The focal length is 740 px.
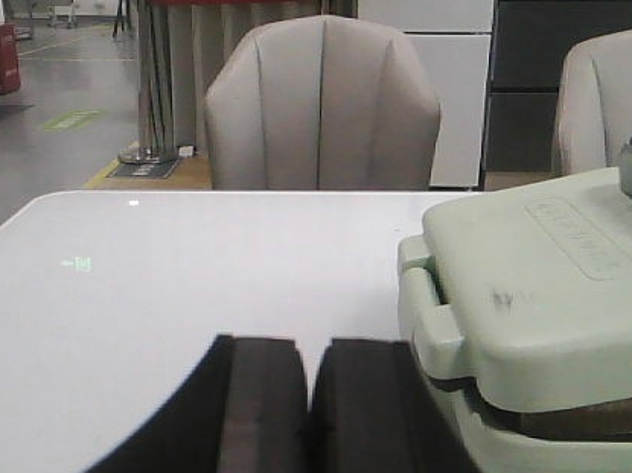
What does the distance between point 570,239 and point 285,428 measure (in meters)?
0.380

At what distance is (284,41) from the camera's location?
5.015ft

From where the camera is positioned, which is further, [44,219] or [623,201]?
[44,219]

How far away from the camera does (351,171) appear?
159.2 cm

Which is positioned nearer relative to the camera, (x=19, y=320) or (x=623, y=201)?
(x=623, y=201)

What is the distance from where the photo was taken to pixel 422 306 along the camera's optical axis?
0.433m

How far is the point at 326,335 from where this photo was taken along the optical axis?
579mm

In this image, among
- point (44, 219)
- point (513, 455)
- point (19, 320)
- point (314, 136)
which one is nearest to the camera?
point (513, 455)

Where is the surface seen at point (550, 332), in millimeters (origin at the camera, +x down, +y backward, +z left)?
(45, -355, -111)

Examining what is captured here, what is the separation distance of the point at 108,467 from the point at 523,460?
312mm

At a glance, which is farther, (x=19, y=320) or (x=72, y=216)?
(x=72, y=216)

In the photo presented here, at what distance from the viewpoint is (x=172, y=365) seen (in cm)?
53.4

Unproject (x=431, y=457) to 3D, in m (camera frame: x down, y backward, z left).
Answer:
(0.025, -0.086, -0.013)

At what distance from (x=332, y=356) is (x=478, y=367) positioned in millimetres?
273

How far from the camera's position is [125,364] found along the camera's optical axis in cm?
53.5

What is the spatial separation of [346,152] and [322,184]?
9.2cm

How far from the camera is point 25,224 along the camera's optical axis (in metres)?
0.812

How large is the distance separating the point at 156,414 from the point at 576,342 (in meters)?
0.291

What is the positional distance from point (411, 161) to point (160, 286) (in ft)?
2.991

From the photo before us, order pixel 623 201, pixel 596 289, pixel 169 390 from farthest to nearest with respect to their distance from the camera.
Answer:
pixel 169 390
pixel 623 201
pixel 596 289

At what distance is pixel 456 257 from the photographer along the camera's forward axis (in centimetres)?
45.7

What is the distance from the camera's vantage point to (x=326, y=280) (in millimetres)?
674

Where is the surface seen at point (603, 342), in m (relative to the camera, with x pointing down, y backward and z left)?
(0.048, -0.343, -0.131)
